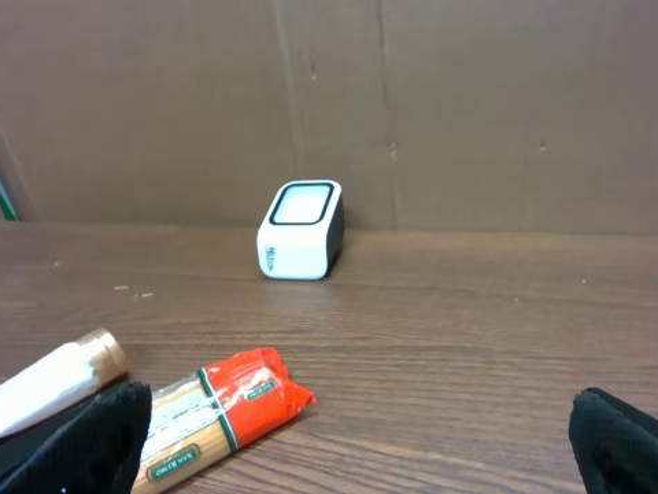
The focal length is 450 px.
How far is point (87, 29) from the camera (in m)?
0.69
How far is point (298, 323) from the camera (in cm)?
46.4
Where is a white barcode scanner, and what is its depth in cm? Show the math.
Position in the image: (302, 225)
Opposite edges: (259, 229), (343, 229)
Size in pixels = 343 - 259 = 84 px
Actual size ≈ 10.6 cm
Distance = focal length * actual size / size in pixels = 450 * 10.6 / 84 = 56.8 cm
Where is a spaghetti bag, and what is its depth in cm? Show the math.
Position in the image: (229, 404)
Opposite edges: (186, 377), (229, 454)
Size in pixels = sqrt((229 - 186)^2 + (454 - 377)^2) = 88 px
Actual size ≈ 6.7 cm
Distance = focal length * actual size / size in pixels = 450 * 6.7 / 88 = 34.3 cm
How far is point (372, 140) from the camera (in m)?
0.62
